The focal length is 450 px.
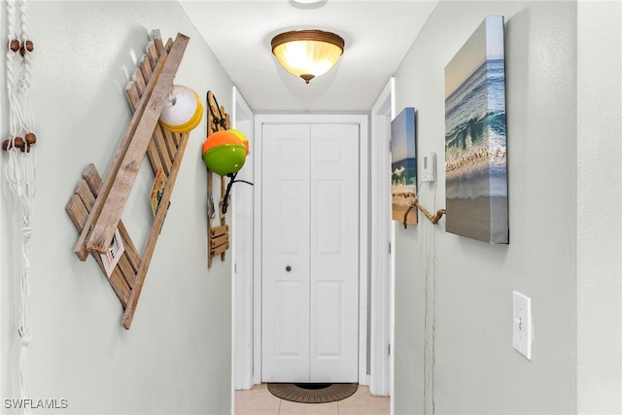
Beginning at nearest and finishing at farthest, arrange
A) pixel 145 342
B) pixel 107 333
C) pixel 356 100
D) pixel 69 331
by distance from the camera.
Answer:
pixel 69 331 < pixel 107 333 < pixel 145 342 < pixel 356 100

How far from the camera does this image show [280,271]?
3.72 meters

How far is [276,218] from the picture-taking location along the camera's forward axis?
370 centimetres

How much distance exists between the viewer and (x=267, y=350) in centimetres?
375

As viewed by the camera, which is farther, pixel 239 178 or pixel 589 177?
pixel 239 178

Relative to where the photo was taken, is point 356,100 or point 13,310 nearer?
point 13,310

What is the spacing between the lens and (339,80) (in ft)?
9.21

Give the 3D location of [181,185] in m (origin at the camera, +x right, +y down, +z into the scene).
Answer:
(-0.52, -0.09, 1.83)

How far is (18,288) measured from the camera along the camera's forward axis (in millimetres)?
840

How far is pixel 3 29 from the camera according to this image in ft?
2.66

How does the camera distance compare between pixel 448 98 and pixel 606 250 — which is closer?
pixel 606 250

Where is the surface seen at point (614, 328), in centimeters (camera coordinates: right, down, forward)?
(55, 22, 83)

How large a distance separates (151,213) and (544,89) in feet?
3.90

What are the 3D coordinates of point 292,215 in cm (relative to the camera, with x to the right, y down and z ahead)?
(-15, 6, 370)

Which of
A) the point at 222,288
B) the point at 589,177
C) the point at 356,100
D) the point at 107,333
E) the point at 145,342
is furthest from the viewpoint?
the point at 356,100

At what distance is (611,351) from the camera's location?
0.83 meters

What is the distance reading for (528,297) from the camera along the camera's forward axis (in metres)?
1.01

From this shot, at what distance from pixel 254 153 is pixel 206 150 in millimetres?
1559

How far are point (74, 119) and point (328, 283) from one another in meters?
2.89

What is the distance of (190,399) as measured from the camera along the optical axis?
1.99 meters

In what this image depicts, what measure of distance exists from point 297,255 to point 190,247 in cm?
181

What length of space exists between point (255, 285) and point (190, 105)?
242cm

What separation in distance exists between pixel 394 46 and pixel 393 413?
2.06m
